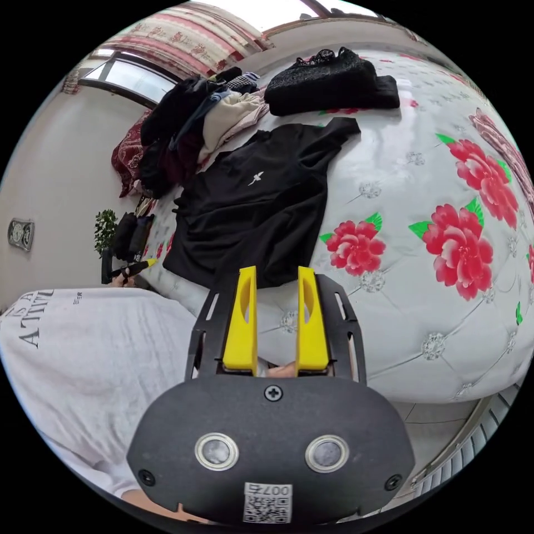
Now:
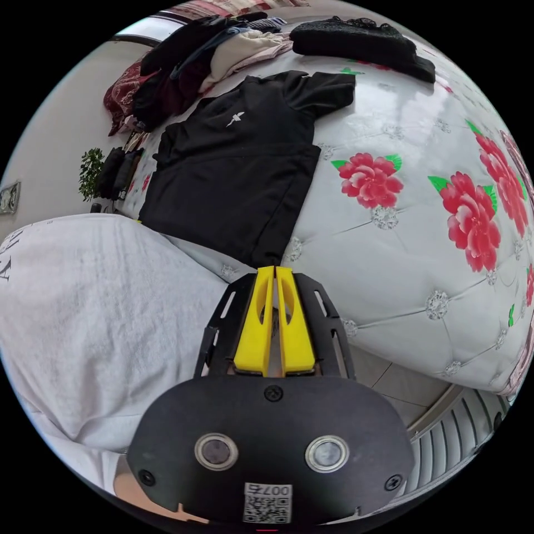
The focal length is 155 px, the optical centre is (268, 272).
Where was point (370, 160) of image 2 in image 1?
[352, 228]
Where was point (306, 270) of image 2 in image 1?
hidden
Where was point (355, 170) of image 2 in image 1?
[340, 241]
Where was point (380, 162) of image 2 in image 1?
[362, 227]
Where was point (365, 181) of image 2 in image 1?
[351, 249]
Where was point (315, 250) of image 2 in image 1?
hidden
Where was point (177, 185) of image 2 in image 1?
[189, 260]
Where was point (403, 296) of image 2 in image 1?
[397, 347]
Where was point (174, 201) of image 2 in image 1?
[188, 275]
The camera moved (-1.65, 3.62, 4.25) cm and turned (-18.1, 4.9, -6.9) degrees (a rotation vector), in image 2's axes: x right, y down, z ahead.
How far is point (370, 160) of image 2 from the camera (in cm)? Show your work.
Same point in image 1: (352, 228)
Lens distortion: too large to triangulate
Estimated depth ≈ 15.6 cm
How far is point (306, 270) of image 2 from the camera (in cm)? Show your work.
Same point in image 1: hidden, so can't triangulate
Estimated depth ≈ 20.1 cm
